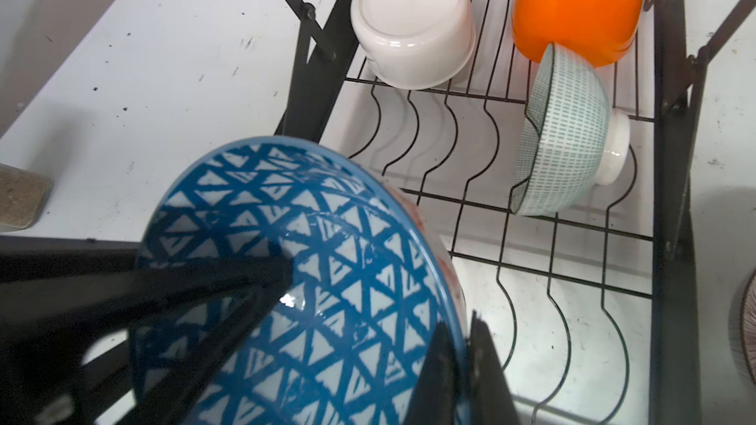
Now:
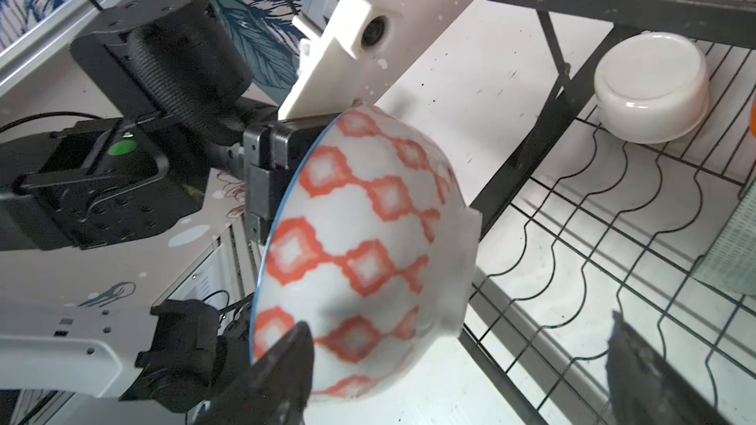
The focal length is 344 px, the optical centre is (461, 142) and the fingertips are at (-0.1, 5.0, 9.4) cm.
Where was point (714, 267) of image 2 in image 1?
[537, 196]
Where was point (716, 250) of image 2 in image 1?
[535, 177]
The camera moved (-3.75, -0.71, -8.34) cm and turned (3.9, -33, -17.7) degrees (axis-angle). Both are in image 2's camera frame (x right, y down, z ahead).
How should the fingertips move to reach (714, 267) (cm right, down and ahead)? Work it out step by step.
In image 1: (537, 196)
Lens distortion: small
Corrected for the turn = (537, 196) rotated by (-3.9, 33, 17.7) degrees = (772, 313)
Parallax in x = 772 - 714 = 58 px
Pixels from centre = 772 - 461 = 311 px
Depth = (focal length * move right - pixels from centre * move ahead) / parallax = (344 * (-3.75) - 311 * (-8.34)) / 58 = (-1290 - (-2593.74)) / 58 = 1303.74 / 58 = 22.5 cm
Right of the camera: about 16.7 cm
Down from the camera: about 7.7 cm
Offset = (right, down, depth) - fingertips = (16.7, 7.7, 22.5) - (-0.1, 5.0, 9.4) = (16.8, 2.7, 13.1) cm
Would closing now pinch that exact spot? no
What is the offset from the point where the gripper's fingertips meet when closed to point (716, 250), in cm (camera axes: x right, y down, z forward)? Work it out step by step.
In image 1: (535, 177)
Lens distortion: small
Corrected for the turn = (535, 177) rotated by (-3.9, 33, 17.7) degrees = (777, 287)
Parallax in x = 777 - 716 = 61 px
Pixels from centre = 777 - 461 = 316 px
Depth = (focal length * move right - pixels from centre * move ahead) / parallax = (344 * (-3.75) - 316 * (-8.34)) / 61 = (-1290 - (-2635.44)) / 61 = 1345.44 / 61 = 22.1 cm
Right of the camera: about 16.4 cm
Down from the camera: about 6.5 cm
Offset = (right, down, depth) - fingertips = (16.4, 6.5, 22.1) - (-0.1, 5.0, 9.4) = (16.5, 1.5, 12.7) cm
Would closing now pinch that exact spot? no
